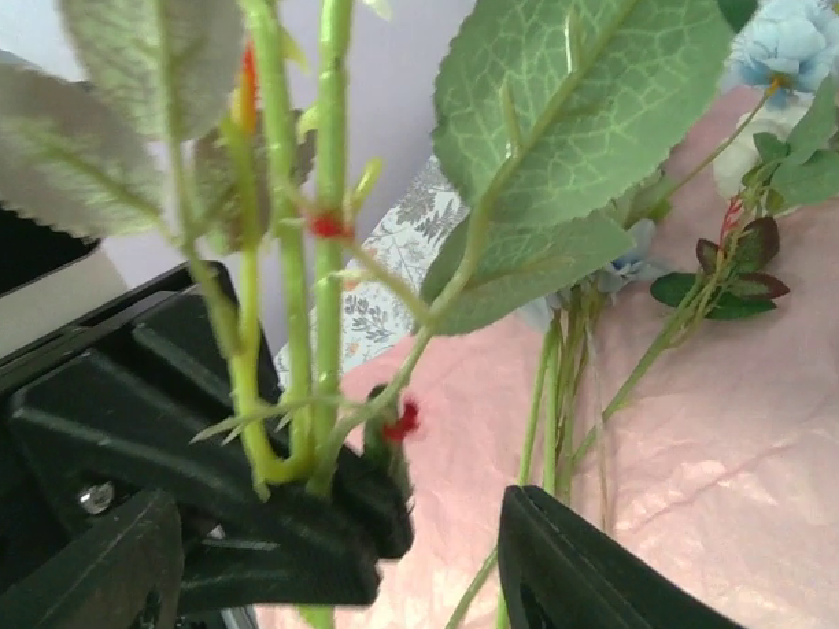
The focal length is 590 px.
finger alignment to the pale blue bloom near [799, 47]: 25.2 centimeters right, 6.4 centimeters up
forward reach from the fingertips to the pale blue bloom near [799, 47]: 29.6 centimeters
